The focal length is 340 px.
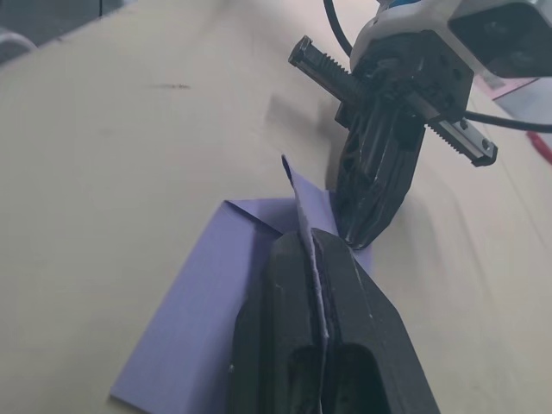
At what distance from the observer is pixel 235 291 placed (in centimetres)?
10.1

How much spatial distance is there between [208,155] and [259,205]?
0.028 m

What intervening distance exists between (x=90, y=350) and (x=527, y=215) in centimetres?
39.2

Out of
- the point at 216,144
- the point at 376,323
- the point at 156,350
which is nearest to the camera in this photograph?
the point at 376,323

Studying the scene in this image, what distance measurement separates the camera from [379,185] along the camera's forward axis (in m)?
0.148

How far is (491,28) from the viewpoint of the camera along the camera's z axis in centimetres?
13.6

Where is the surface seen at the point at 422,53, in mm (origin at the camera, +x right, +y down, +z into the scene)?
(65, -67, 150)

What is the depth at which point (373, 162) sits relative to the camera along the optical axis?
15.0 centimetres

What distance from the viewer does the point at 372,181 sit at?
14.7cm

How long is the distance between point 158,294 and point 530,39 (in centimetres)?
16.4

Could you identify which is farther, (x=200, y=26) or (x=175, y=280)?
(x=200, y=26)

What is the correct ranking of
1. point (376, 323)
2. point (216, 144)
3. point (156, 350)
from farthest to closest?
point (216, 144), point (156, 350), point (376, 323)

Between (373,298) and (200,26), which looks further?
(200,26)

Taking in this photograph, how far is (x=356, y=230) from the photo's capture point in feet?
0.472

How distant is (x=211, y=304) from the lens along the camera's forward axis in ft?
0.316

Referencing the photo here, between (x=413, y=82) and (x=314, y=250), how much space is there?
0.110 meters

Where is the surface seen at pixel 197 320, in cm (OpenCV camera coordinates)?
(-2.2, 3.2, 9.2)

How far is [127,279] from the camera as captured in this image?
0.297 ft

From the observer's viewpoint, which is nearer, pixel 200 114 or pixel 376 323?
pixel 376 323

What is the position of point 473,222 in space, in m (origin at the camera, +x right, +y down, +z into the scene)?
(0.144, 0.013, 0.244)

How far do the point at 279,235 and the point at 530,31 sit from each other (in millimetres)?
124

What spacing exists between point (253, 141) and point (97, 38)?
0.248 ft

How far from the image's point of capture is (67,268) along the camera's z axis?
0.085 metres
